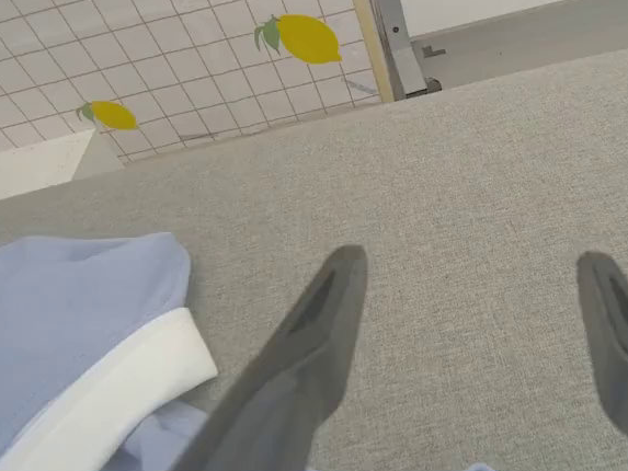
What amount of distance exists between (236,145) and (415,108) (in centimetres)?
13.3

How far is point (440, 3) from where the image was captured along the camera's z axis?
969mm

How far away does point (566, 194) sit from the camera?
0.272 metres

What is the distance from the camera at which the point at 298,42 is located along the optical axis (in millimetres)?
845

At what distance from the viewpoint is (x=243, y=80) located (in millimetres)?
894

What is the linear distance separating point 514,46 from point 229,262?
0.901 metres

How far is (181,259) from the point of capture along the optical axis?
0.307 m

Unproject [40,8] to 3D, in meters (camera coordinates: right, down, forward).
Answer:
(-0.363, -0.311, 0.826)

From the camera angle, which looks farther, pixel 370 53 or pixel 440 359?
pixel 370 53

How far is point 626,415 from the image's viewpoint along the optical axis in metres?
0.074

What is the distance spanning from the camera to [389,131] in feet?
1.203

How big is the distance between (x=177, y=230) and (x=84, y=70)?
642 mm

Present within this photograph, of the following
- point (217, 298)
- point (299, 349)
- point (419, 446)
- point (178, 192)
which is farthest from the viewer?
point (178, 192)

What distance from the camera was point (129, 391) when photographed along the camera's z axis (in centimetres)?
23.7

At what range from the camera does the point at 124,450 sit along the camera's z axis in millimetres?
232

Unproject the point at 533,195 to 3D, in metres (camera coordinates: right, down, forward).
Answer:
(0.119, -0.022, 0.278)

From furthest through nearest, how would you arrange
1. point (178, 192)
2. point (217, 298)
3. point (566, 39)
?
point (566, 39), point (178, 192), point (217, 298)

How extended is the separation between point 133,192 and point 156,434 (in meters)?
0.210

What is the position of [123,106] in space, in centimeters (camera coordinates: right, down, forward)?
(-28.7, -20.3, 93.3)

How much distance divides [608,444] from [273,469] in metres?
0.169

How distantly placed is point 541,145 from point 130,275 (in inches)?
9.22

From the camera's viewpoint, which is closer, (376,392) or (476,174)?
(376,392)

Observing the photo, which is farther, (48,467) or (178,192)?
(178,192)
